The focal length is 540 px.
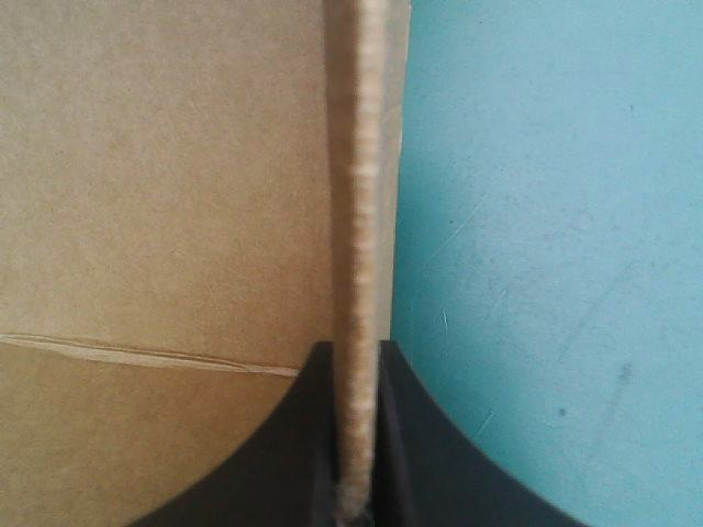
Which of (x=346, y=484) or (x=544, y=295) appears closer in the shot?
(x=346, y=484)

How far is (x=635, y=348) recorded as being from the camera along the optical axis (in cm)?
28.6

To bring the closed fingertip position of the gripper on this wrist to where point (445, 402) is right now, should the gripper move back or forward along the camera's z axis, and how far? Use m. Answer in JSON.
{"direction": "forward", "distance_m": 0.177}

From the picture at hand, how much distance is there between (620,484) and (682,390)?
0.058m

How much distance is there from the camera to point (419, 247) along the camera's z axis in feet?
1.037

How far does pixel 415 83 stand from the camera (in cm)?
33.1

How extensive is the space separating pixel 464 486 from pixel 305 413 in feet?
0.095

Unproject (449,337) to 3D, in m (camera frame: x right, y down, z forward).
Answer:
(0.056, 0.056, 0.305)

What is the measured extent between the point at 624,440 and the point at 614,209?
0.121 metres

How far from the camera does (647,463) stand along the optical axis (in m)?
0.276

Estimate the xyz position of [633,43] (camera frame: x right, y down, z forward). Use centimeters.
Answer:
(16.1, -11.1, 31.1)

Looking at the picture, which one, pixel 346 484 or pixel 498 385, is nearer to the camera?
pixel 346 484

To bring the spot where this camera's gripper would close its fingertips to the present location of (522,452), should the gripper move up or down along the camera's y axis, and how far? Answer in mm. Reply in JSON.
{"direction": "down", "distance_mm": 81}

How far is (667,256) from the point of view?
290mm

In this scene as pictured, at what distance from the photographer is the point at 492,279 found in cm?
30.5

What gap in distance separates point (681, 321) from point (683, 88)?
0.418ft

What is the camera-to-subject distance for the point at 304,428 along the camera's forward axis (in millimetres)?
83

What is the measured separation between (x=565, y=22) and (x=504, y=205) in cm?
11.4

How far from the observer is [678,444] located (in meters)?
0.275

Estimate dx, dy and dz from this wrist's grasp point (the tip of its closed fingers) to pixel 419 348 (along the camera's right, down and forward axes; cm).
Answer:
(3.8, 3.0, 18.5)

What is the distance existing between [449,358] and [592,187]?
0.124 m

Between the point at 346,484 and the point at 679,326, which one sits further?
the point at 679,326

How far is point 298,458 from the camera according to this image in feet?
0.244

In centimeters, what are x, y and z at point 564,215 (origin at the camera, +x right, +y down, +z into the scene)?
(11.9, -1.2, 30.3)

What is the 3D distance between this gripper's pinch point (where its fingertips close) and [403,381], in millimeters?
24
